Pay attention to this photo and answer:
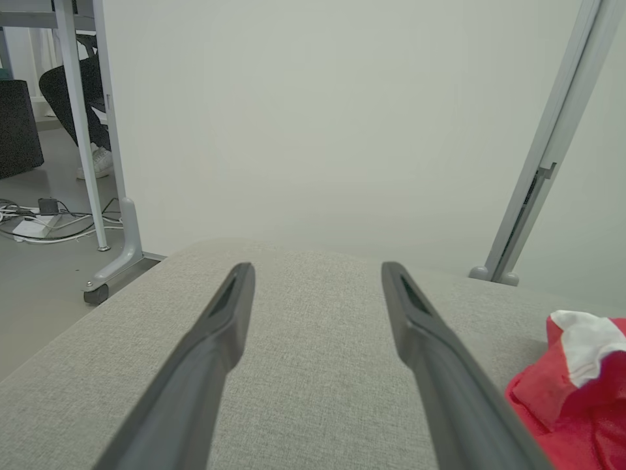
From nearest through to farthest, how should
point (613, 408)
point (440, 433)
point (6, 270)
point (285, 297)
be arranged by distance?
1. point (440, 433)
2. point (613, 408)
3. point (285, 297)
4. point (6, 270)

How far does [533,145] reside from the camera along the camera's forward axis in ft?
2.054

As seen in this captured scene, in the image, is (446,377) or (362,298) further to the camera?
(362,298)

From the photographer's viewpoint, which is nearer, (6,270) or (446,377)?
(446,377)

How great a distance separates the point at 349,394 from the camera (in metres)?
0.229

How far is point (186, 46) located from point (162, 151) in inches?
9.80

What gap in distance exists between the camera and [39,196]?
1.491 m

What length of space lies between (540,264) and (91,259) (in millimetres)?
1321

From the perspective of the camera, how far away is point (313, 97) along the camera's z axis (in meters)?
0.692

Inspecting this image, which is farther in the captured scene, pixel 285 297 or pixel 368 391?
pixel 285 297

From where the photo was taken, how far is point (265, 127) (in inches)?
29.07

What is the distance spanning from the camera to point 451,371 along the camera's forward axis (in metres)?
0.064

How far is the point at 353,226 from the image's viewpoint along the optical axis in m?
0.779

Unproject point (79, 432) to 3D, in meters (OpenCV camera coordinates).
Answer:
(-0.145, 0.122, 0.191)

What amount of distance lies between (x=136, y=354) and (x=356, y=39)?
25.71 inches

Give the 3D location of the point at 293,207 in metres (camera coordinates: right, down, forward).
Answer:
(-0.047, -0.067, 0.798)

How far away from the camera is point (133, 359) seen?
24.9 cm

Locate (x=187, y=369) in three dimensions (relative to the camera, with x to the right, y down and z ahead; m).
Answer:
(-0.026, 0.028, 0.065)

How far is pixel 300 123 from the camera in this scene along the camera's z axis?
2.354 ft

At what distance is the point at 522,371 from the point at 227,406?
244 mm

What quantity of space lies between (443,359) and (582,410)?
19.5cm

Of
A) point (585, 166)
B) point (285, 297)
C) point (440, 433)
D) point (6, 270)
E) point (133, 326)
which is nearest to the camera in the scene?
point (440, 433)

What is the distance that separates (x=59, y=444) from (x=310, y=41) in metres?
0.713
